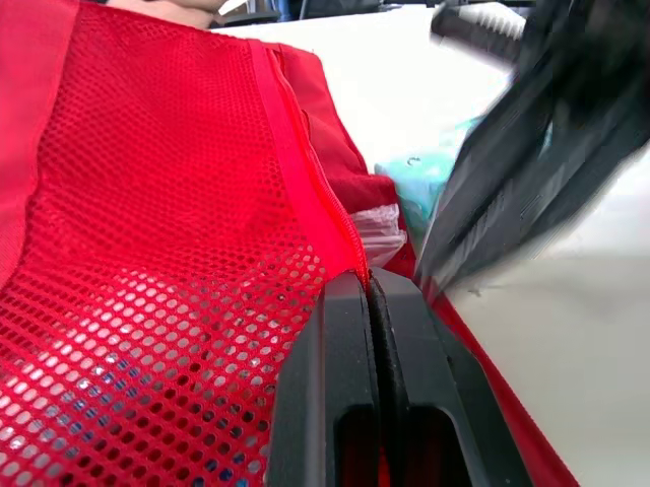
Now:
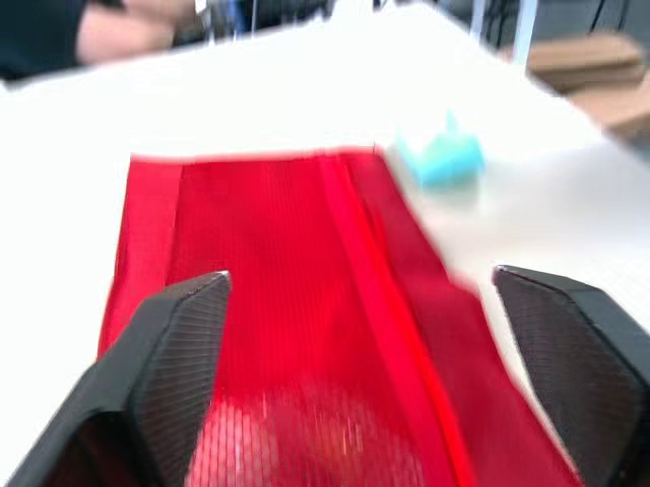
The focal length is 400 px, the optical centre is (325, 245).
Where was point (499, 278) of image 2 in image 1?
on the gripper
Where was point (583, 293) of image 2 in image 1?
on the gripper
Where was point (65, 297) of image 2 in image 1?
out of view
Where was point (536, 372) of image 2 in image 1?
on the gripper
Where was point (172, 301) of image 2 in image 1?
on the gripper
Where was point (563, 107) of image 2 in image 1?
out of view
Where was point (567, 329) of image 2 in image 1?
on the gripper
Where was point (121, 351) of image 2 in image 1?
on the gripper
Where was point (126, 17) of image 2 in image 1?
out of view
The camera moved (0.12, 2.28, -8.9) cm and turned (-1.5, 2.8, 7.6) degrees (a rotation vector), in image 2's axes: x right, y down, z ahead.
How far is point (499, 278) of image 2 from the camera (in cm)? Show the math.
Match in image 1: it moves with the camera, so can't triangulate
Depth ~ 10.2 cm
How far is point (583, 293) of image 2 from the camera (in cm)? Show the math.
Match in image 1: it moves with the camera, so can't triangulate
Depth ~ 7.3 cm
